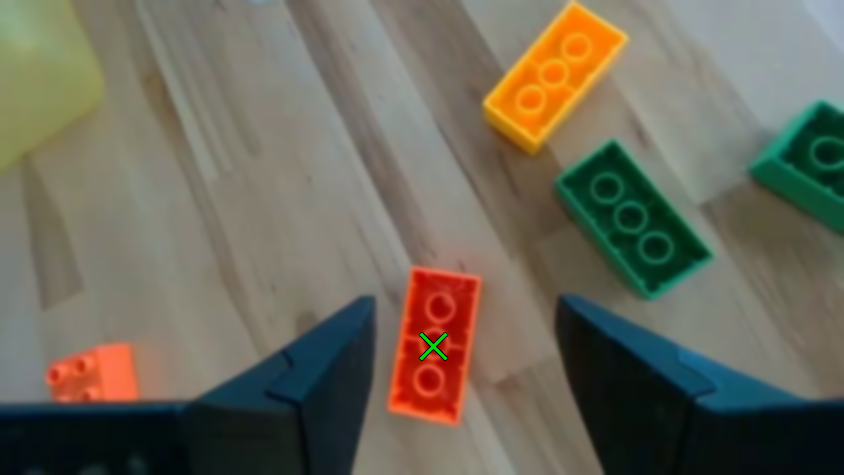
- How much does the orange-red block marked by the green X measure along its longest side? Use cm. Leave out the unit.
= 6.5
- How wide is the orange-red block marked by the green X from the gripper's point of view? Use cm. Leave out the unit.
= 3.2
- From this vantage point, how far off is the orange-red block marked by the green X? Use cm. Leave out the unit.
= 19.3
